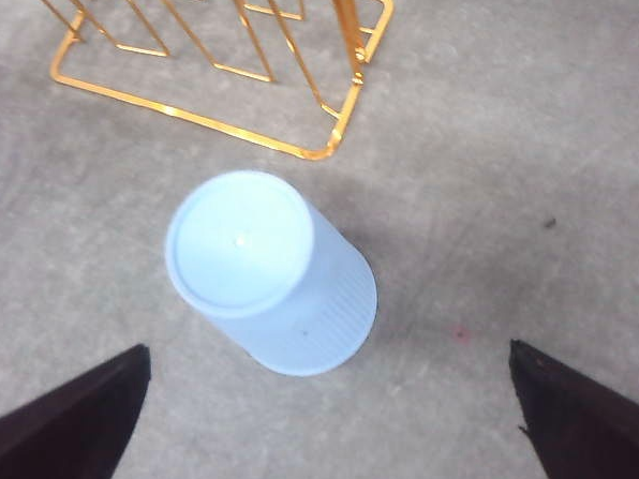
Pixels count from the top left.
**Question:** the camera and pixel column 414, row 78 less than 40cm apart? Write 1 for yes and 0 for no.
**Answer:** 1

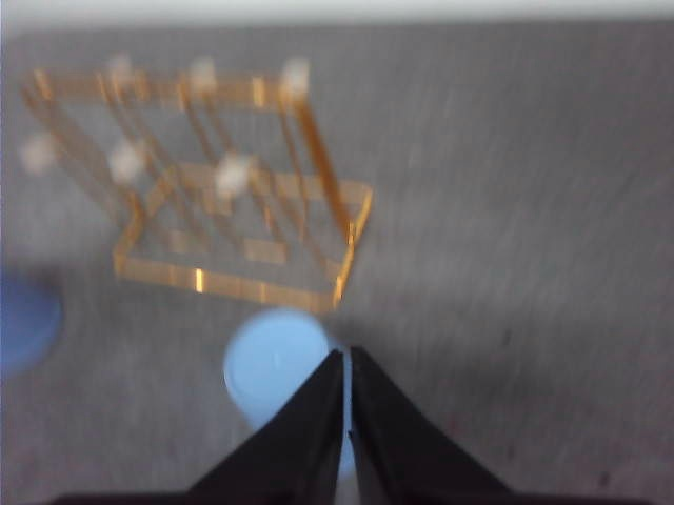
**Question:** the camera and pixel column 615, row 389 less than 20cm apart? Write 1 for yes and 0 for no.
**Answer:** 0

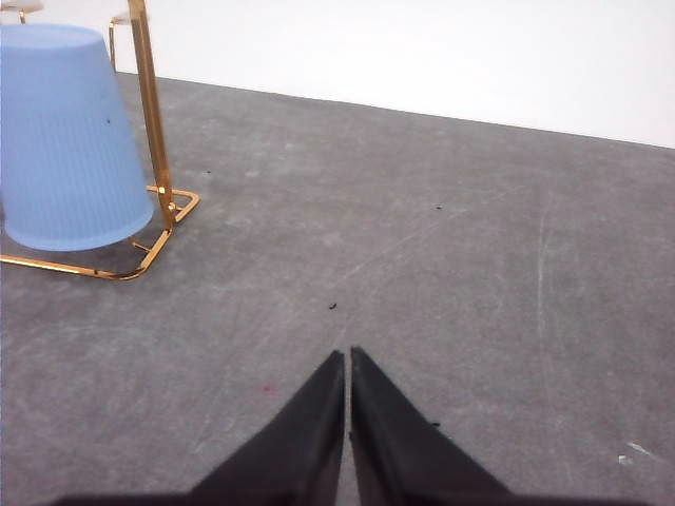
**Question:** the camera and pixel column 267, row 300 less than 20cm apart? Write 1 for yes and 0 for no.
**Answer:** 0

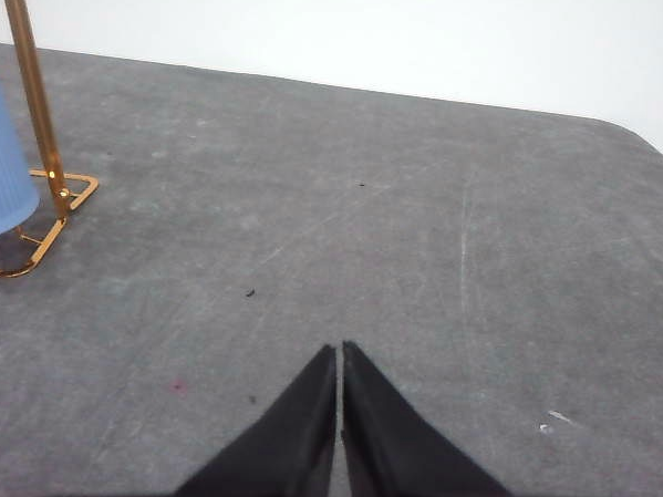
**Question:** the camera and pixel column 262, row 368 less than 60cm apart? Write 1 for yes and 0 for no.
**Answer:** 1

